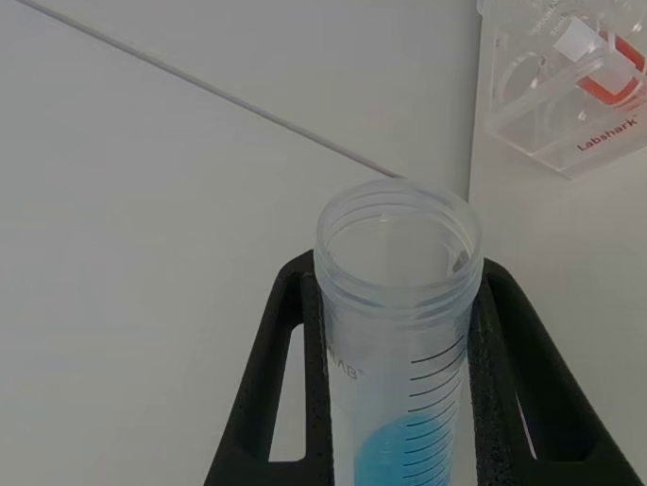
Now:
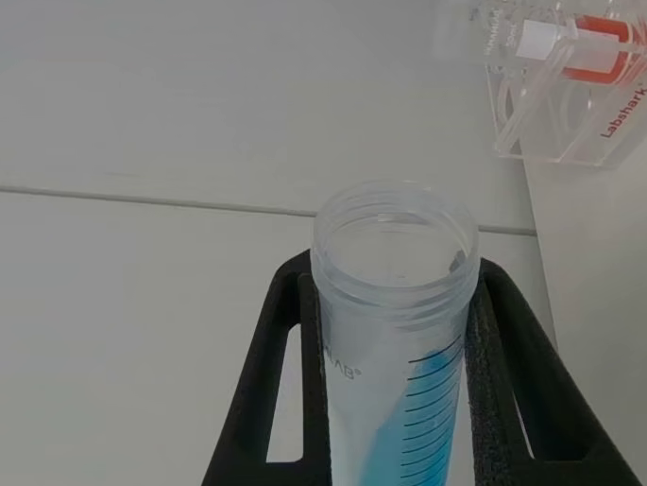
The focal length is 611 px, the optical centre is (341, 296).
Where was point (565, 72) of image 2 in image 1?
[582, 80]
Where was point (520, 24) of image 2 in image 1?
[569, 18]
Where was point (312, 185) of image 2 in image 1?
[276, 87]
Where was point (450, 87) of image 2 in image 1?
[426, 39]
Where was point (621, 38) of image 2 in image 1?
[637, 67]
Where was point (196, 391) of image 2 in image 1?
[112, 265]
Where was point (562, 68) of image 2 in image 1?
[583, 76]
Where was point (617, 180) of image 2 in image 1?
[567, 190]
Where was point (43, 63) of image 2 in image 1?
out of view
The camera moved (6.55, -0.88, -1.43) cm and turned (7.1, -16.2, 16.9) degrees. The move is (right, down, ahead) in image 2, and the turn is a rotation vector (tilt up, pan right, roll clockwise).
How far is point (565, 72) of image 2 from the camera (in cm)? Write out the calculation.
Same point in image 1: (582, 80)
Lens distortion: small
Without the rotation = (582, 80) rotated by (-7.1, 16.2, -16.9) degrees = (717, 43)
Disparity in x = 717 - 565 = 152 px
Pixels from centre = 717 - 341 = 376 px
Depth = (focal length * move right - pixels from centre * move ahead) / disparity = (611 * 6.55 - 376 * (-1.43)) / 152 = (4002.05 - (-537.68)) / 152 = 4539.73 / 152 = 29.9 cm
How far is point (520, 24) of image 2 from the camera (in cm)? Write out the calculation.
Same point in image 1: (569, 18)
Lens distortion: small
Without the rotation = (569, 18) rotated by (-7.1, 16.2, -16.9) degrees = (677, -10)
Disparity in x = 677 - 520 = 157 px
Pixels from centre = 677 - 341 = 336 px
Depth = (focal length * move right - pixels from centre * move ahead) / disparity = (611 * 6.55 - 336 * (-1.43)) / 157 = (4002.05 - (-480.48)) / 157 = 4482.53 / 157 = 28.6 cm
